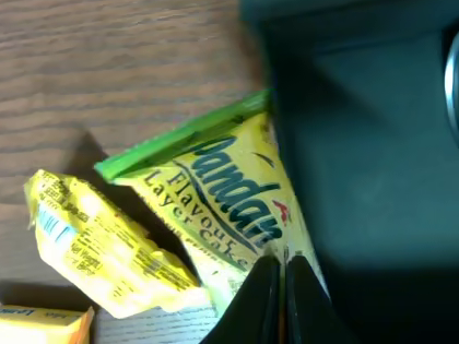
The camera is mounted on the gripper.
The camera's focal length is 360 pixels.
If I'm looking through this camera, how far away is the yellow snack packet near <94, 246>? 18.4 cm
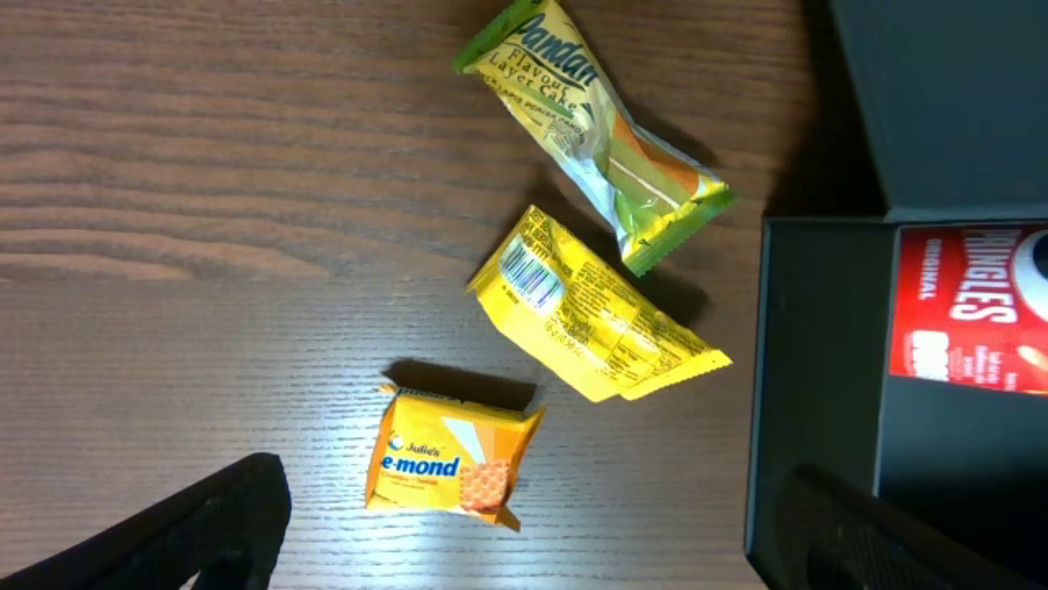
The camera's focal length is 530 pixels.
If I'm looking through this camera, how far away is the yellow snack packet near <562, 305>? 21.9 cm
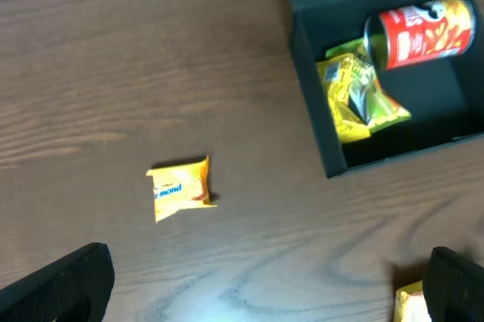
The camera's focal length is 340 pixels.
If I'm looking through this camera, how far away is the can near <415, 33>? 37.0 cm
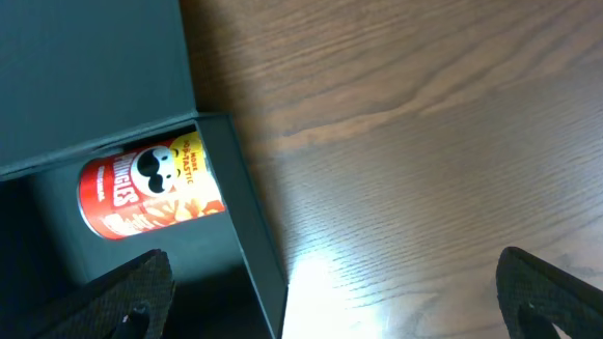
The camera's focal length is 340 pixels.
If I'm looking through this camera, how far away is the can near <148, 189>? 23.9 cm
